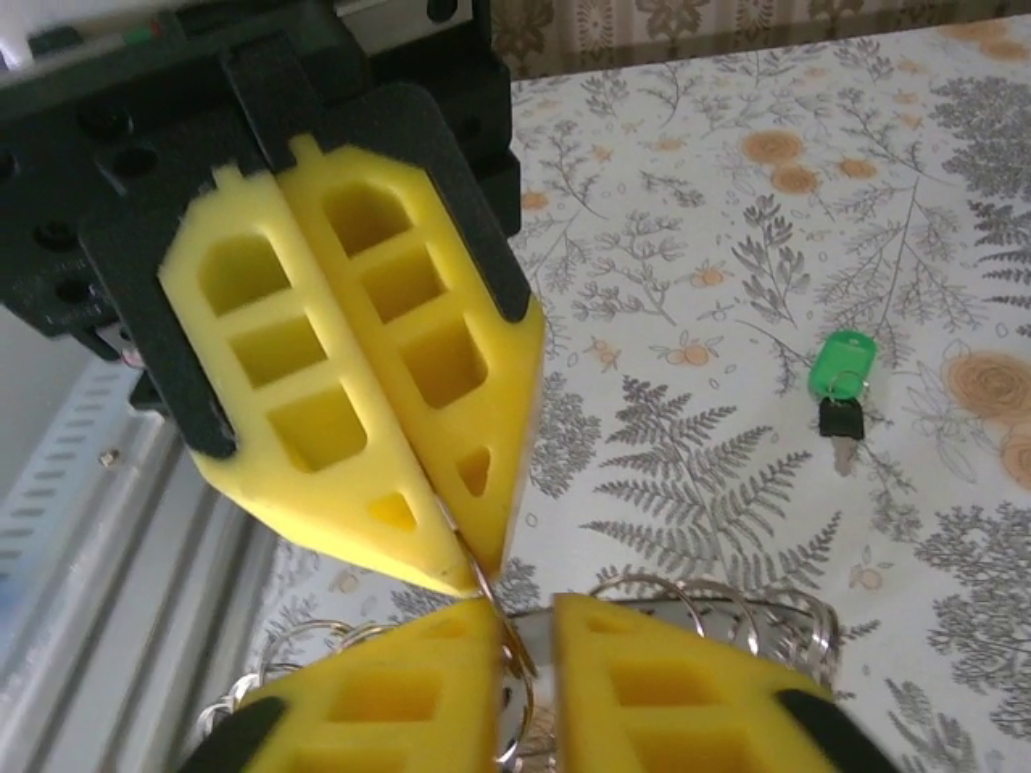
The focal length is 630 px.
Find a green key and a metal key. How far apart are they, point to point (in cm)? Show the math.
Green key: pixel (846, 358), depth ≈ 28.8 cm
Metal key: pixel (840, 422), depth ≈ 27.2 cm
Difference across the image ≈ 3.1 cm
Depth difference = 28.8 - 27.2 = 1.6 cm
Total distance = √(difference across the image² + depth difference²) = √(3.1² + 1.6²) = 3.5 cm
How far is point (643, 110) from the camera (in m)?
0.470
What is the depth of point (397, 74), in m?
0.121
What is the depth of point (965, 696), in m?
0.203
